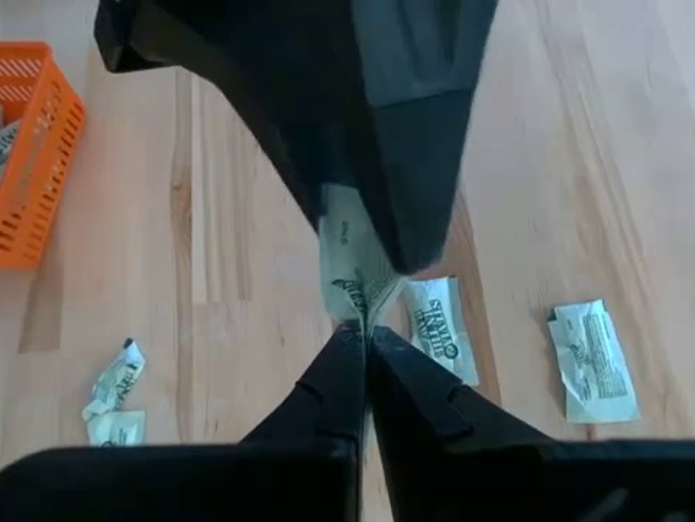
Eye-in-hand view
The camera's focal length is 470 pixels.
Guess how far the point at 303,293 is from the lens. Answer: 0.283 m.
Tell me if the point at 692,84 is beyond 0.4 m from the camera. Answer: No.
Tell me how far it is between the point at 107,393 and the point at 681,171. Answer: 0.358 m.
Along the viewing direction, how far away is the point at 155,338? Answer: 0.289 m.
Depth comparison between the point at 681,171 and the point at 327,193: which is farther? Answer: The point at 681,171.
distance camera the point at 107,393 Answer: 0.277 m.
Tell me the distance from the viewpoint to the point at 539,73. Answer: 0.300 m.
